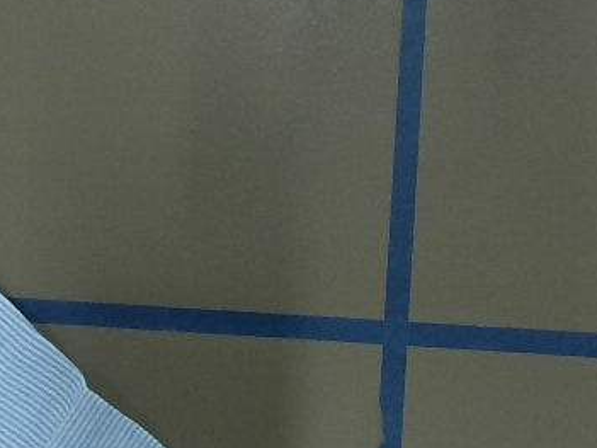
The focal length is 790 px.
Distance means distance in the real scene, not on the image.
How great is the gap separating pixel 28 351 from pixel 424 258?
0.169 meters

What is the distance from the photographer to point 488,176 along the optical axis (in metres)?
0.322

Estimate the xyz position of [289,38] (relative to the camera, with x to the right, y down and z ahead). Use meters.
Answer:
(-0.004, -0.078, 0.331)

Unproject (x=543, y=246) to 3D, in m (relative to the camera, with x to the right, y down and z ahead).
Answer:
(0.100, 0.009, 0.319)

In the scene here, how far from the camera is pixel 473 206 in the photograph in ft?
1.056

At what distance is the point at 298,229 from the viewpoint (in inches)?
12.84

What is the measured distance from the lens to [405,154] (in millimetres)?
325

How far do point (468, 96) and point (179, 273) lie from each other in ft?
0.462

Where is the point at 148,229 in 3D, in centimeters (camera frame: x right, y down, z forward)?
(-6.3, 0.2, 33.1)

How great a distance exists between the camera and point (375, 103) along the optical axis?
1.073 feet

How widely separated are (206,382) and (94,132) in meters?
0.115

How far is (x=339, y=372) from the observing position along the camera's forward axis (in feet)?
1.056

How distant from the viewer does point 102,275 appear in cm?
33.2

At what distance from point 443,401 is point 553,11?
0.547ft

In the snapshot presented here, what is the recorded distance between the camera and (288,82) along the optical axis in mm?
330

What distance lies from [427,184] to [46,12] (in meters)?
0.178

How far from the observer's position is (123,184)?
33.3 cm

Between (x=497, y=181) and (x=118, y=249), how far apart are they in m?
0.160
